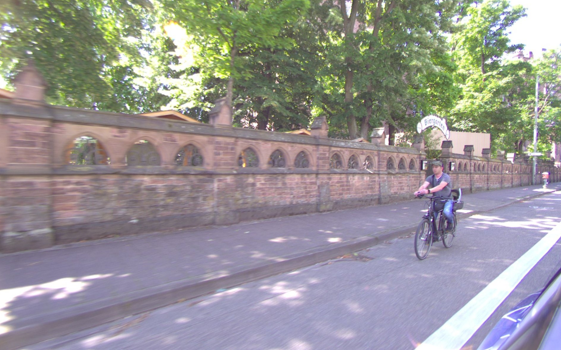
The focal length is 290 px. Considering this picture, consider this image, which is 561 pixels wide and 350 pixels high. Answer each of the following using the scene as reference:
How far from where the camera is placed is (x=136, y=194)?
18.4 ft

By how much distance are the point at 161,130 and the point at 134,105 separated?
23.7m

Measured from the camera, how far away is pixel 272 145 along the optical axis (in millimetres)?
7894

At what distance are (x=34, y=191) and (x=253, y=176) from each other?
14.2 feet

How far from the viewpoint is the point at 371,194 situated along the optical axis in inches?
434

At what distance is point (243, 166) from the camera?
292 inches

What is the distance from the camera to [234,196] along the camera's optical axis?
6.96 metres

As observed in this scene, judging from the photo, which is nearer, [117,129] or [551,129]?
[117,129]

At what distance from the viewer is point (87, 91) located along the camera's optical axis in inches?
317

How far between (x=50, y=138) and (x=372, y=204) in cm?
944

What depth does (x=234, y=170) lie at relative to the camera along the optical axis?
275 inches

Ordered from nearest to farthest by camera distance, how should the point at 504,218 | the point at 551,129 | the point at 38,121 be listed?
the point at 38,121, the point at 504,218, the point at 551,129

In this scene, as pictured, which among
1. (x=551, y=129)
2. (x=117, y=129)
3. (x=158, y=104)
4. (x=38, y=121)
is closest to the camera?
(x=38, y=121)

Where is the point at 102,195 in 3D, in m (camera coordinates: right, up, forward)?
(-3.19, -0.36, 5.25)

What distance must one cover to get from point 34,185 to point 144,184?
1.66 m

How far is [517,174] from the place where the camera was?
2580 cm

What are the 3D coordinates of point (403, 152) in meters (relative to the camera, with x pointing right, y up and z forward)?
(5.26, 0.93, 12.58)

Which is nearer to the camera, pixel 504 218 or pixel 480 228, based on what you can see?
pixel 480 228

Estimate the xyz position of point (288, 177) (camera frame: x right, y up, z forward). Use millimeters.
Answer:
(234, -65, 8265)

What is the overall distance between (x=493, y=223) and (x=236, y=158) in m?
7.61

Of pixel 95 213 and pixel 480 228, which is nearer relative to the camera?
pixel 95 213

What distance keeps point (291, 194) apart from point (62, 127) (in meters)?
5.42

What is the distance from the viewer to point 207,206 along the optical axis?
6590mm
